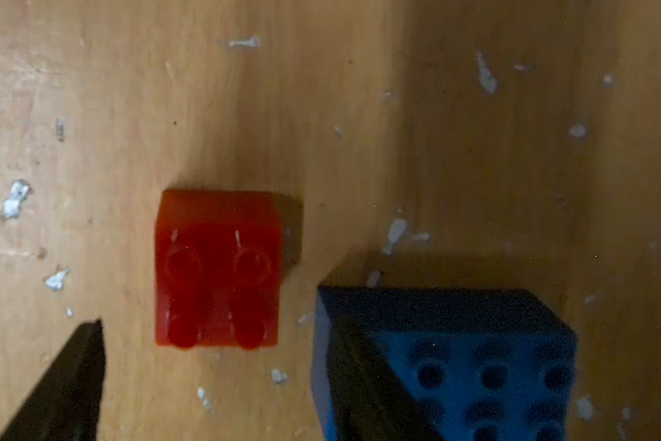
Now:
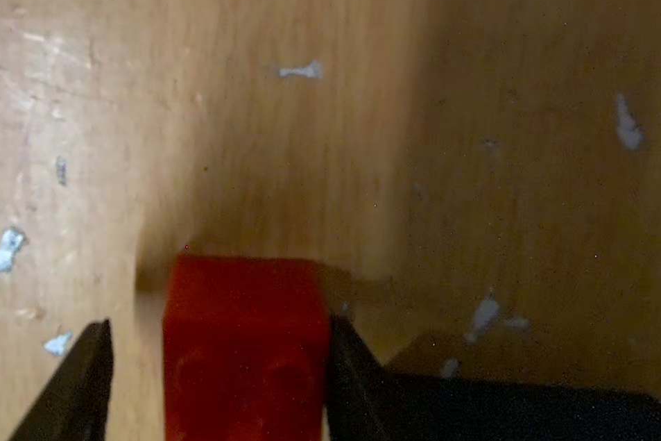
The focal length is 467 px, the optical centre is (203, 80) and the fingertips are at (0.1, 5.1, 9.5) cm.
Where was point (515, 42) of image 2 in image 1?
[400, 15]
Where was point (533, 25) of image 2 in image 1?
[411, 3]
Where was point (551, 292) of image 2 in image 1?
[444, 209]
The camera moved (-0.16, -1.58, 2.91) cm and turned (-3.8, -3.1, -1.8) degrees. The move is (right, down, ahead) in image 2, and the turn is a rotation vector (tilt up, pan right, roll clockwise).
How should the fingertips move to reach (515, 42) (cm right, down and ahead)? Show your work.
Same point in image 1: (400, 15)
Lens distortion: small
With the camera's turn undone = (400, 15) rotated by (3.8, 3.1, 1.8) degrees = (435, -12)
Parallax in x = 435 - 515 = -80 px
Pixels from centre = 435 - 203 = 232 px
Depth = (focal length · move right - pixels from centre · move ahead) / parallax = (467 · (-0.16) - 232 · 2.91) / (-80) = (-74.72 - 675.12) / (-80) = -749.84 / (-80) = 9.4 cm
Right of the camera = (x - centre x) · depth / focal length = (515 - 203) · 9.4 / 467 = 6.3 cm
Down from the camera = (y - centre y) · depth / focal length = (42 - 80) · 9.4 / 467 = -0.8 cm
Offset = (right, down, depth) - fingertips = (6.3, -0.8, 9.4) - (0.1, 5.1, 9.5) = (6.2, -5.9, -0.1) cm
Between the fingers? no
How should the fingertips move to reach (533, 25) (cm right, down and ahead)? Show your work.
Same point in image 1: (411, 3)
Lens distortion: small
With the camera's turn undone = (411, 3) rotated by (3.8, 3.1, 1.8) degrees = (448, -24)
Parallax in x = 448 - 533 = -85 px
Pixels from centre = 448 - 203 = 245 px
Depth = (focal length · move right - pixels from centre · move ahead) / parallax = (467 · (-0.16) - 245 · 2.91) / (-85) = (-74.72 - 712.95) / (-85) = -787.67 / (-85) = 9.3 cm
Right of the camera = (x - centre x) · depth / focal length = (533 - 203) · 9.3 / 467 = 6.6 cm
Down from the camera = (y - centre y) · depth / focal length = (25 - 80) · 9.3 / 467 = -1.1 cm
Offset = (right, down, depth) - fingertips = (6.6, -1.1, 9.3) - (0.1, 5.1, 9.5) = (6.5, -6.2, -0.2) cm
Between the fingers? no
